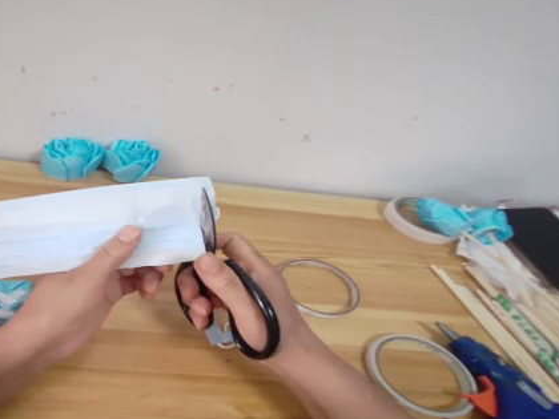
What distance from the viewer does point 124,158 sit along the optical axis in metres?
0.440

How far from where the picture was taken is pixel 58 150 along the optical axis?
1.360ft

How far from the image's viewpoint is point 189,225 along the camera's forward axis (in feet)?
0.917

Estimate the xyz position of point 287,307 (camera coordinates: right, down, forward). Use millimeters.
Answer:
(5, 85, 286)

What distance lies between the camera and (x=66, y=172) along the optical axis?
0.422m

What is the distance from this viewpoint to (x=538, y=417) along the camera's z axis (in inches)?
15.60

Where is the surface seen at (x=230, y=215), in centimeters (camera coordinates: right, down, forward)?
(-5.7, 0.9, 50.8)

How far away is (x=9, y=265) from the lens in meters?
0.231

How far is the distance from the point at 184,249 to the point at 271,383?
6.82 inches

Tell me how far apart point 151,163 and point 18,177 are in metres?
0.152

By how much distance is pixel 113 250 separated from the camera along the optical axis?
0.248 m

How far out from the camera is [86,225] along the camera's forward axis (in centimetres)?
25.3

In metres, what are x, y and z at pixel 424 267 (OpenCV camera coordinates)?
(0.149, 0.087, 0.540)

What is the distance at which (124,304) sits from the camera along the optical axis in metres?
0.345
